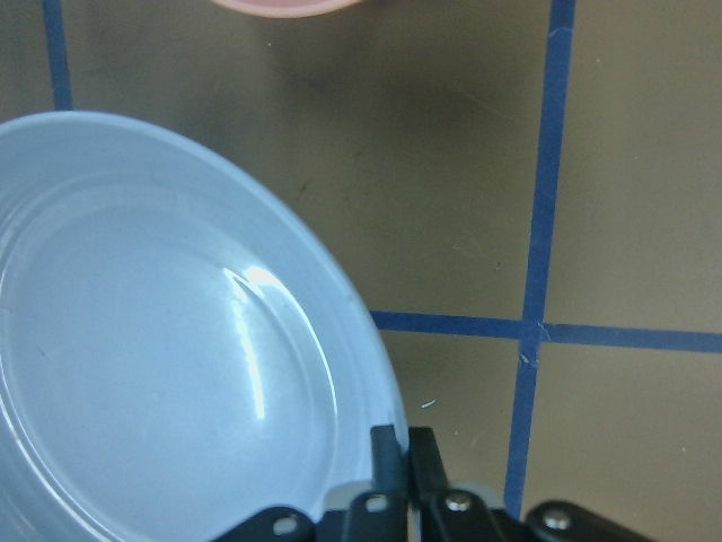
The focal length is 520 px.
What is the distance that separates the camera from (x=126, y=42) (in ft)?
0.827

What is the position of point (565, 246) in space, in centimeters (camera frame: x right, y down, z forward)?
(9.5, -1.1, 24.5)

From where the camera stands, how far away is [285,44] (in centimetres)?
24.2

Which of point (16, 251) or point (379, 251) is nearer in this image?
point (16, 251)

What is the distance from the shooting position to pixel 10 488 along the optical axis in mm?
196

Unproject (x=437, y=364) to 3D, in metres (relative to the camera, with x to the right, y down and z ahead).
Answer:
(0.038, 0.047, 0.267)

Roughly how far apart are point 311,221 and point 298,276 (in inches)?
3.80

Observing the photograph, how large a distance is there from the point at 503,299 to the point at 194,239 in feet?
0.498

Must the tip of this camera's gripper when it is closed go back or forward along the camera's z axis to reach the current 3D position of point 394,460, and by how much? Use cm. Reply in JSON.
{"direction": "back", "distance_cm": 2.4}

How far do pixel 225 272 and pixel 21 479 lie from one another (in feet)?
0.381

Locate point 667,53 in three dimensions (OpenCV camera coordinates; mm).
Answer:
(128, -92, 220)

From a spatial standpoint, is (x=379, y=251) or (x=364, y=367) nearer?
(x=364, y=367)

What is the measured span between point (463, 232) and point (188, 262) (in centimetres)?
13.2

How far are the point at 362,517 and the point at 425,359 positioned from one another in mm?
162

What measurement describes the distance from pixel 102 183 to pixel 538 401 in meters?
0.219

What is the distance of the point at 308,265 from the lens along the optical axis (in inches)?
6.45

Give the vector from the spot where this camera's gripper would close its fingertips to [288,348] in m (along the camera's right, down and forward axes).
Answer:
(-0.037, -0.032, 0.013)

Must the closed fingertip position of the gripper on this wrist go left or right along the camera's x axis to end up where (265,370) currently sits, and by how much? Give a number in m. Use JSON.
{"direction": "left", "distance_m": 0.044}

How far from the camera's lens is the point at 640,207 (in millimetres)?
236

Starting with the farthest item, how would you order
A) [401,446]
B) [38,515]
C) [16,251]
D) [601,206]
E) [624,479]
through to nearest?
[624,479], [601,206], [38,515], [16,251], [401,446]

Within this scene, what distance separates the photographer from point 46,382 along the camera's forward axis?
0.186 metres

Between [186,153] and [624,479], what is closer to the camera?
[186,153]

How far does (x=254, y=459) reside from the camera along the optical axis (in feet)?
0.597

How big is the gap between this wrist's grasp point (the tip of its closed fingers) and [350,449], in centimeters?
2.0

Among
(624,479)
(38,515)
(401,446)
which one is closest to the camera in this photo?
(401,446)

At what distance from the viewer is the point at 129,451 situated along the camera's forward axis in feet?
0.619

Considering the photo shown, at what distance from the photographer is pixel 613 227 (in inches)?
9.46
